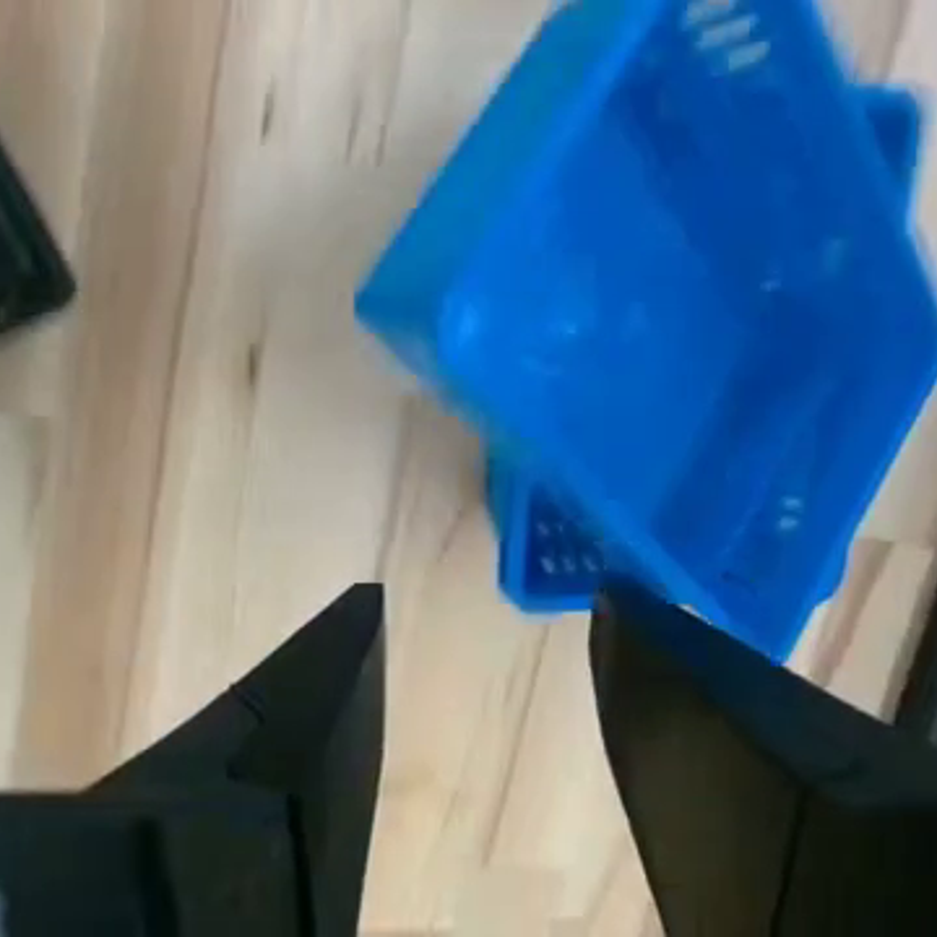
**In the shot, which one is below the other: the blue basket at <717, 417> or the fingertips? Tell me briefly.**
The fingertips appear below the blue basket at <717, 417> in the shot.

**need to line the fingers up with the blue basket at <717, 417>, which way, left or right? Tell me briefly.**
It's right for the blue basket at <717, 417>.

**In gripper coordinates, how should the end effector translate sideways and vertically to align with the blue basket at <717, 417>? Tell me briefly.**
It's 0.091 m to the right and 0.022 m down.

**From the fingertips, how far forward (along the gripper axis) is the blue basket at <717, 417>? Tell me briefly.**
Something like 0.162 m.

